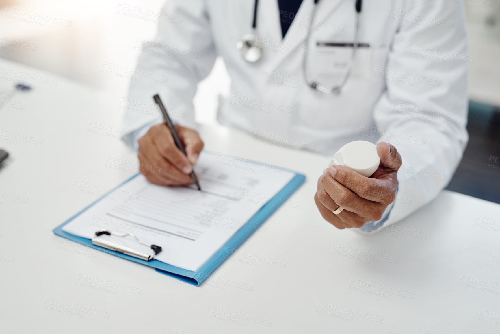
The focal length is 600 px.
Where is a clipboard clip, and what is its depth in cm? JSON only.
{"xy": [123, 248], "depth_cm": 76.2}
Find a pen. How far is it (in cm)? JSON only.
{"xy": [175, 135], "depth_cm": 92.2}
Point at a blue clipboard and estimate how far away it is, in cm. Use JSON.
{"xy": [216, 257], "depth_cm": 76.4}
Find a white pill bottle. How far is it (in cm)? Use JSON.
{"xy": [358, 157], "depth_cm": 71.7}
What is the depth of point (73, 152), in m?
0.996
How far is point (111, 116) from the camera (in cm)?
111.9
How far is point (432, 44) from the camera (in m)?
0.997
